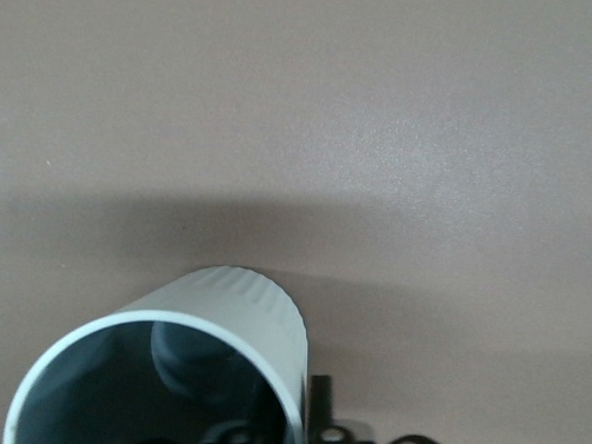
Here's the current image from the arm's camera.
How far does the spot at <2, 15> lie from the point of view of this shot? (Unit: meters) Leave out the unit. 0.209
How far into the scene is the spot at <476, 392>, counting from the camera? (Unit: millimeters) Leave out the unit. 207
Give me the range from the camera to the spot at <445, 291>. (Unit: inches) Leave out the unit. 8.1
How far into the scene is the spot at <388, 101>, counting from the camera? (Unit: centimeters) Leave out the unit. 20.1
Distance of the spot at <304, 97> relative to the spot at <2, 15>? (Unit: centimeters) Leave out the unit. 13.6
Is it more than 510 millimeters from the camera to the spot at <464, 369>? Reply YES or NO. NO.
